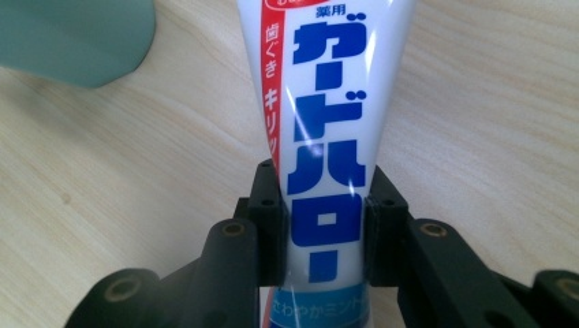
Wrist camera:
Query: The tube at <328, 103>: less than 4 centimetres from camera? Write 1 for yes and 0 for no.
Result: 0
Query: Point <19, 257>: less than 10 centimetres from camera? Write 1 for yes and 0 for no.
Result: 0
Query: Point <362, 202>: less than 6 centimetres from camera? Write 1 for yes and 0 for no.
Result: 0
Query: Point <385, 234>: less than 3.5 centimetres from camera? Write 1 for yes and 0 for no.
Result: 0
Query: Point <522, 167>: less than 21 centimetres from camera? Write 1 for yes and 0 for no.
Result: 1
